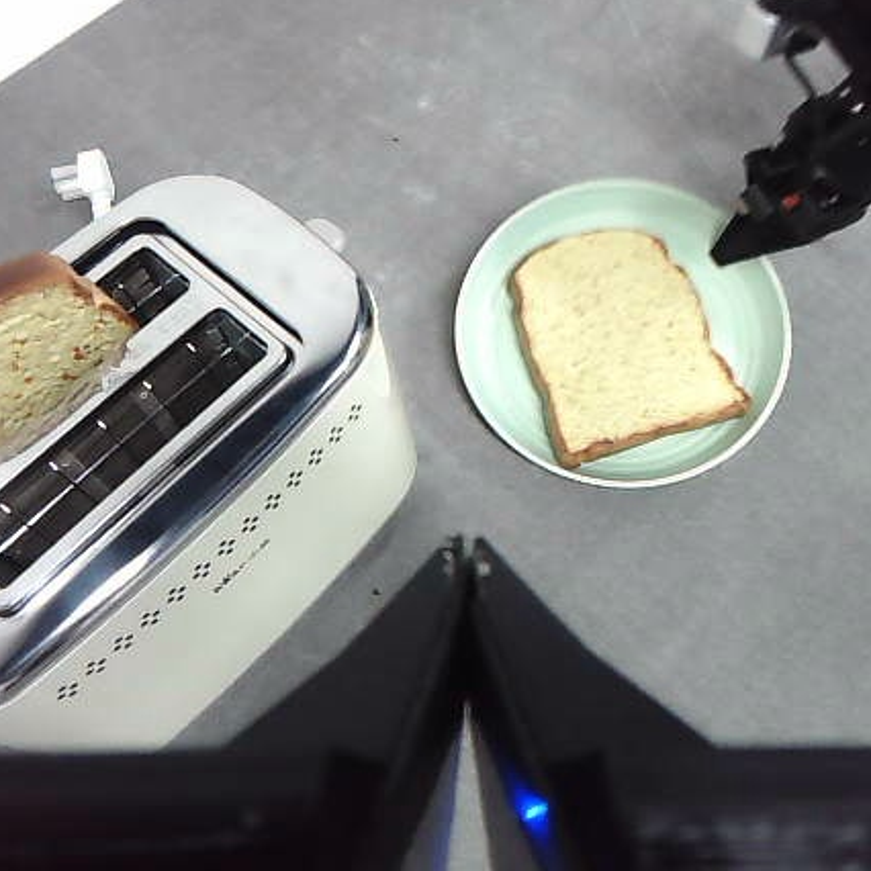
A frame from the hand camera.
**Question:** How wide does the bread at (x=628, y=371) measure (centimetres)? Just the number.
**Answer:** 11.9

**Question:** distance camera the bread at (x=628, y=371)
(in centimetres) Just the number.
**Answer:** 56.7

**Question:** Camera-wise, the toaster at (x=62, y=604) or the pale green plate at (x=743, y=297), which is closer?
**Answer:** toaster

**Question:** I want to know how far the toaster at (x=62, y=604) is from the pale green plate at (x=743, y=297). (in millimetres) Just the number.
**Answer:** 434

